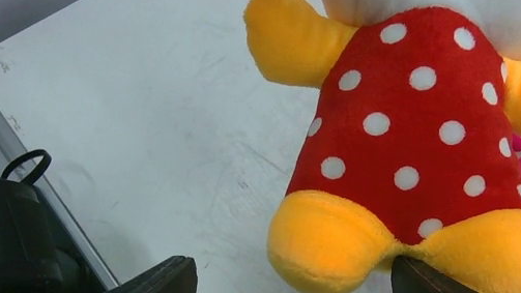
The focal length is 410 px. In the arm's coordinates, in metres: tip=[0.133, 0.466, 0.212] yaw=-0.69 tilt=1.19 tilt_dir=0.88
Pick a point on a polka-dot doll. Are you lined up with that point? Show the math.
Polka-dot doll: at (407, 169)
Spot straight below the gripper: (286, 260)
Gap right in the image ≈ 0.038 m
Gap up in the image ≈ 0.023 m
Image right, in the arm's axes = (cos(yaw), sin(yaw)) = (cos(-0.69), sin(-0.69)) = (0.771, -0.637)
Image up, in the arm's axes = (-sin(yaw), cos(yaw)) = (0.637, 0.771)
Move = gap right · image right + gap up · image up = 0.038 · (0.771, -0.637) + 0.023 · (0.637, 0.771) = (0.044, -0.006) m
New position = tip + move = (0.133, 0.466) + (0.044, -0.006) = (0.177, 0.460) m
Distance to move = √(0.044² + (-0.006)²) = 0.044 m
Lined up (within 0.02 m)? 0.044 ≥ 0.02, so no
